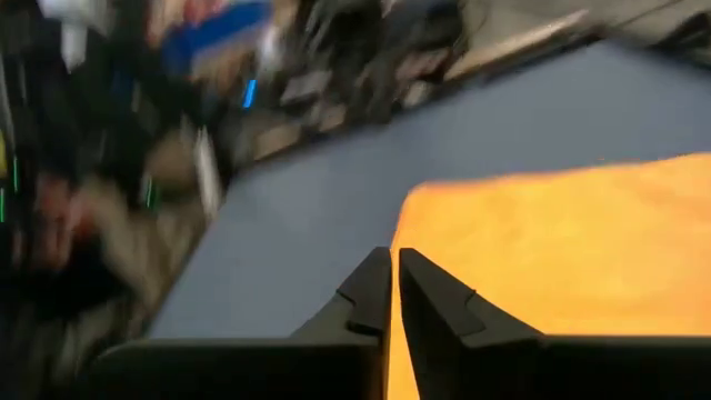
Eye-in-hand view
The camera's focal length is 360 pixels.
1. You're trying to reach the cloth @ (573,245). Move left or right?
Right.
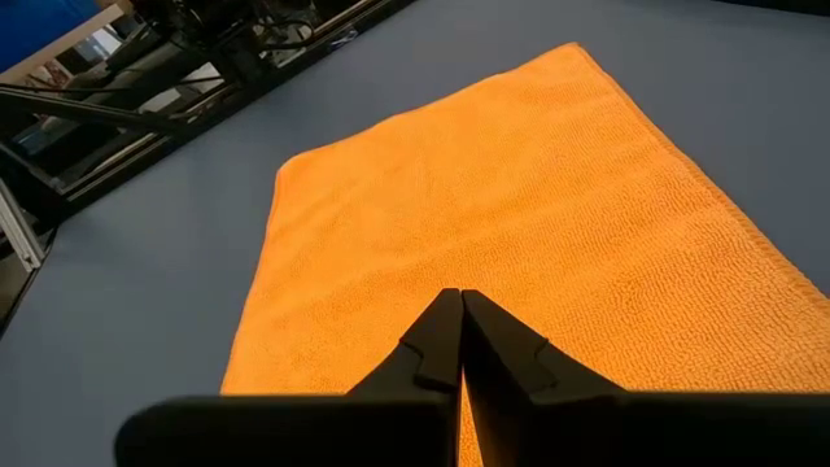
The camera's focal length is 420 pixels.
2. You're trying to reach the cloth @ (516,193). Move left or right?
Right.
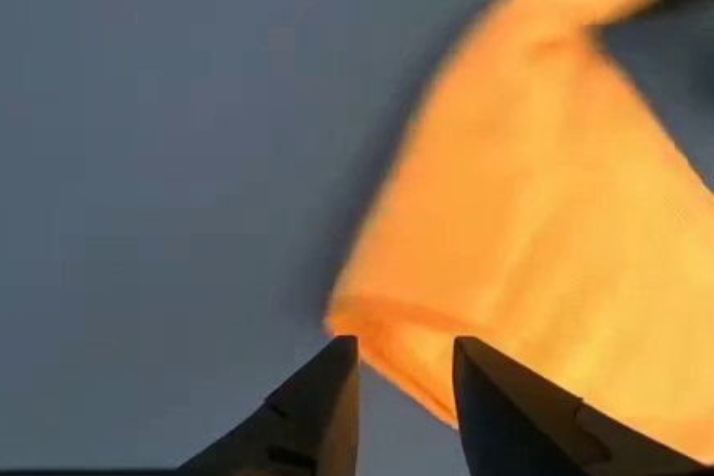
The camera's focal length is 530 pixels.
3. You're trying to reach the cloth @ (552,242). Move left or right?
Right.
